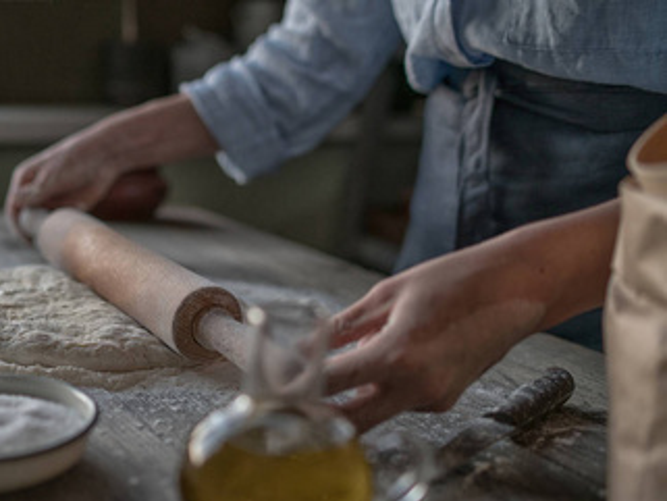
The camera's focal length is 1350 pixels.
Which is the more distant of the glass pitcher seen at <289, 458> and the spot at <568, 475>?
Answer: The spot at <568, 475>.
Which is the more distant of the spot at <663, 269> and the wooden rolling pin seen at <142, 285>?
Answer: The wooden rolling pin seen at <142, 285>.
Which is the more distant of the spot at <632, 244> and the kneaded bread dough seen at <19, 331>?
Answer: The kneaded bread dough seen at <19, 331>.
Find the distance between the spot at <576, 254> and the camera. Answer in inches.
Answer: 36.7 in.
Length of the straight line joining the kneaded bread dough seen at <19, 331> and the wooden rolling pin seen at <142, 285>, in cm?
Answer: 12.5 cm.
